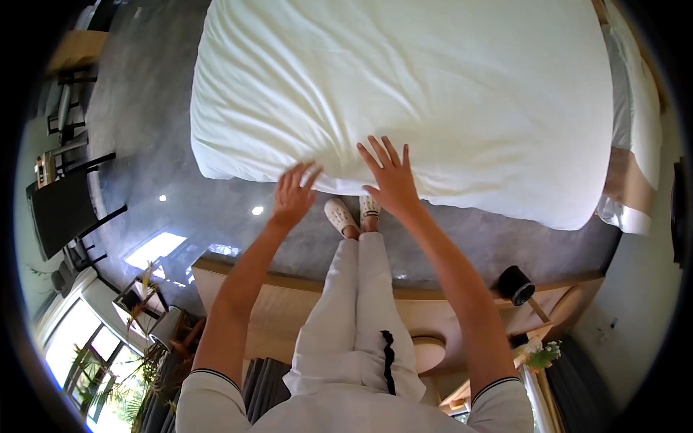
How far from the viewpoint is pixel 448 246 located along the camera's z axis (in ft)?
1.29

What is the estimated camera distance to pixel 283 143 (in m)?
0.53

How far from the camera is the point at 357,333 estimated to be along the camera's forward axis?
2.123ft

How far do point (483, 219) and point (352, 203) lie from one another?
2.769ft

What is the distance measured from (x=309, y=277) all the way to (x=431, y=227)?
45.16 inches

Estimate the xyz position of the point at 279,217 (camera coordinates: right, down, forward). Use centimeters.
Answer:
(-16.4, 1.1, 48.3)

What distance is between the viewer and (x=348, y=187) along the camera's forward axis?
631 millimetres

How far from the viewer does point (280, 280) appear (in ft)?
4.48

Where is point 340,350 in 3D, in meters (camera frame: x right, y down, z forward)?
(-0.034, 0.403, 0.558)

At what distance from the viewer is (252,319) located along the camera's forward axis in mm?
1420

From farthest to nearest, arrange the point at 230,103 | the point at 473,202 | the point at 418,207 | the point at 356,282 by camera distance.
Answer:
the point at 356,282 → the point at 473,202 → the point at 230,103 → the point at 418,207

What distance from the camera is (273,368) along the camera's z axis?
1.47 metres

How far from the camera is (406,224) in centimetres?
44.1

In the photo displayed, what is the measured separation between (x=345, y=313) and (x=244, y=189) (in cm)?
90.7

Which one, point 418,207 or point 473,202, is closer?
point 418,207

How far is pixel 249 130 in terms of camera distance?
51.1 centimetres

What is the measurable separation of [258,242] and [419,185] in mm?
424

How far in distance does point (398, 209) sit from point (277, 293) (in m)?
1.15

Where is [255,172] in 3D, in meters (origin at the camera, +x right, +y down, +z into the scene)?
(-0.283, -0.120, 0.601)

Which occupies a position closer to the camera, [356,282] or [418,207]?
[418,207]

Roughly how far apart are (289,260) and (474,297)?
1.16 m

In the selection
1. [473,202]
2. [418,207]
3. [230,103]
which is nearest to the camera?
[418,207]
